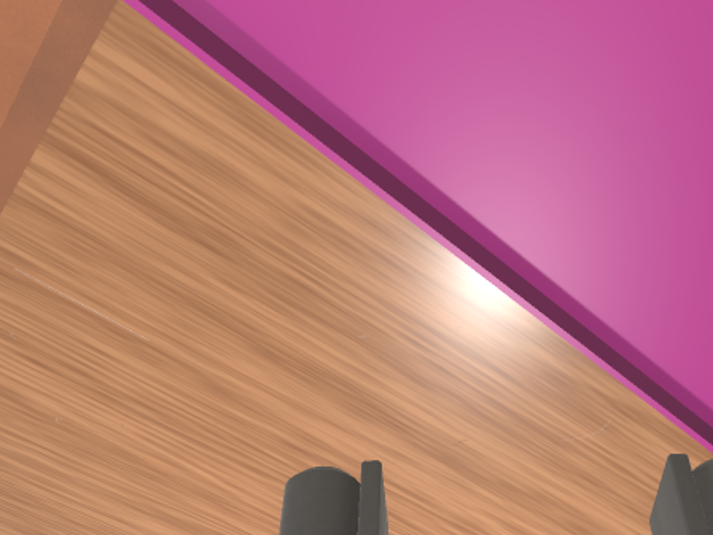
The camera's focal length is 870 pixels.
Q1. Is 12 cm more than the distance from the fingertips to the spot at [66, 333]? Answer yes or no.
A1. No

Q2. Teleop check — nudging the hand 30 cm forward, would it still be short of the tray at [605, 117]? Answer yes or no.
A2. No

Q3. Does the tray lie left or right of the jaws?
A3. Right

